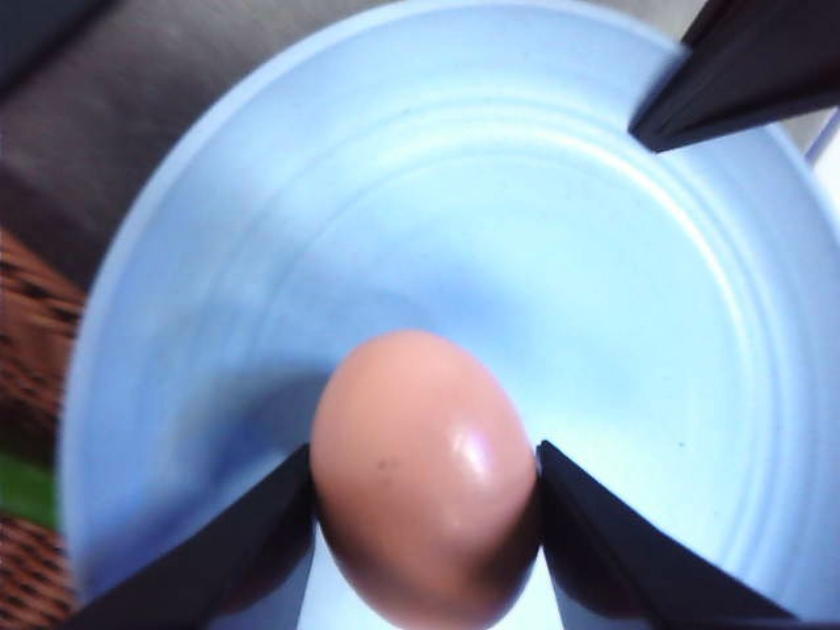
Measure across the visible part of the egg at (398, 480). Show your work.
Physical size: about 3.9 cm
Edge pixels: (314, 480), (534, 480)
Size in the image = 534 - 314 = 220 px
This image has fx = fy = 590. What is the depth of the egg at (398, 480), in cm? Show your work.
Depth = focal length * physical size / size in the image = 590 * 3.9 / 220 = 10.5 cm
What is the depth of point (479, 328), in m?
0.165
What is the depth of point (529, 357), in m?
0.168
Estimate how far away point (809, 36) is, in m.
0.103
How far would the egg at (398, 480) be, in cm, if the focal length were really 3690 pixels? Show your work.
Depth = focal length * physical size / size in the image = 3690 * 3.9 / 220 = 65.4 cm
